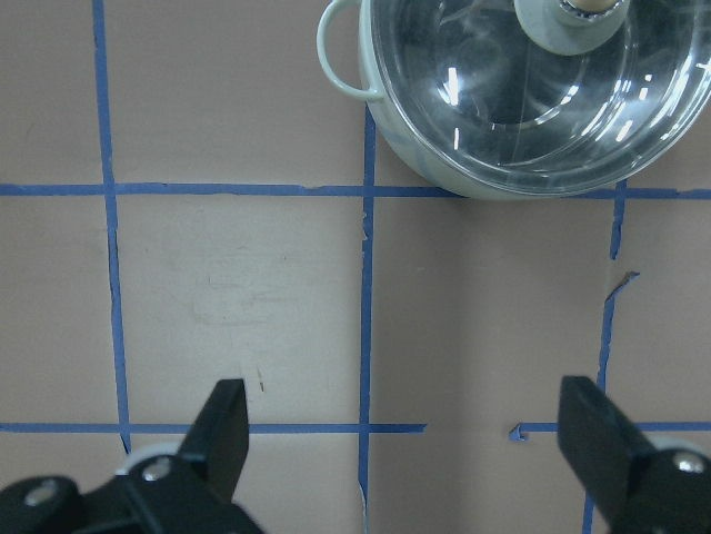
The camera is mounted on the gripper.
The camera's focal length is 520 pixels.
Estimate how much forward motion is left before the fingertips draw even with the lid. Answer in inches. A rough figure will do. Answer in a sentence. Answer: That'd be 12 inches.
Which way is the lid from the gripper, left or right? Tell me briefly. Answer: Hmm, right.
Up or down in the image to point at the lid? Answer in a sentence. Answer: Camera frame says up.
